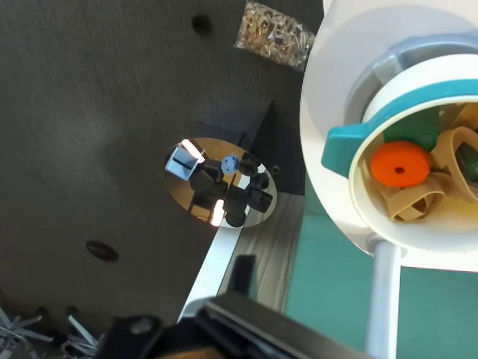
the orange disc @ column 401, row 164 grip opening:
37 millimetres
